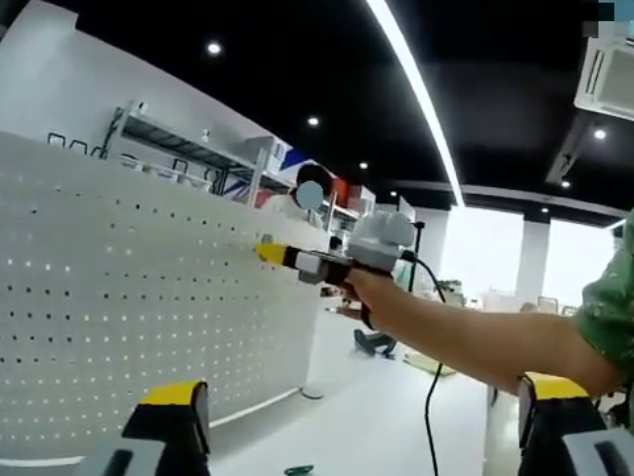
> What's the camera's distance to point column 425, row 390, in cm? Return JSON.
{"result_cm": 62.8}
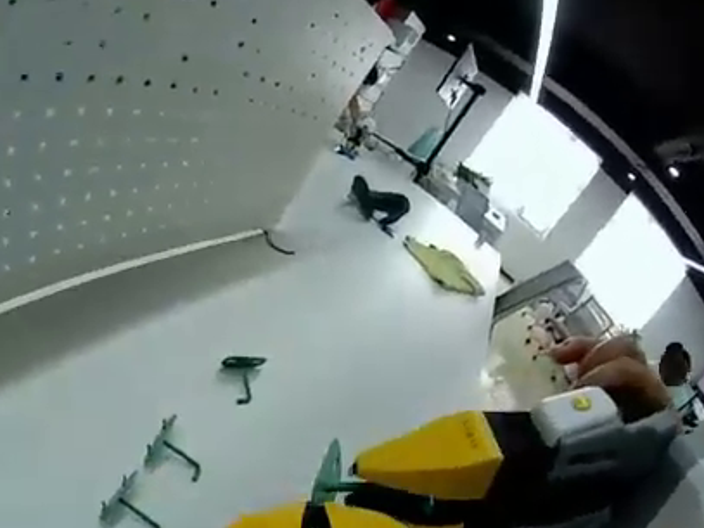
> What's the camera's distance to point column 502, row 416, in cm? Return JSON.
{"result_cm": 11.7}
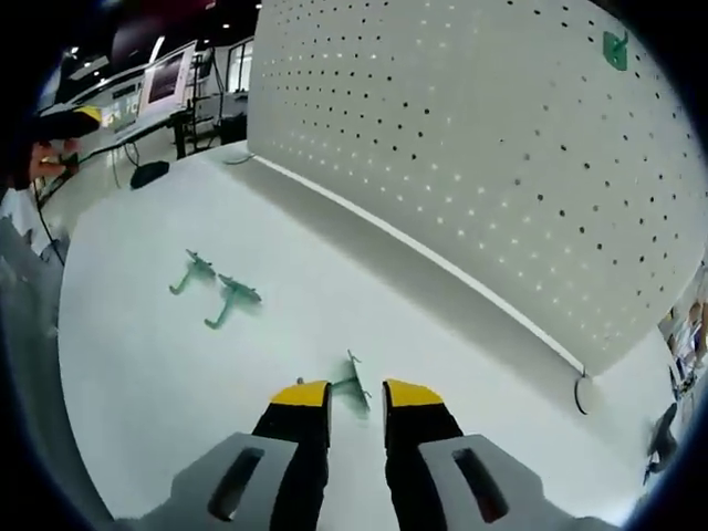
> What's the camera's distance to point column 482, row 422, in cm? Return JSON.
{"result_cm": 13.6}
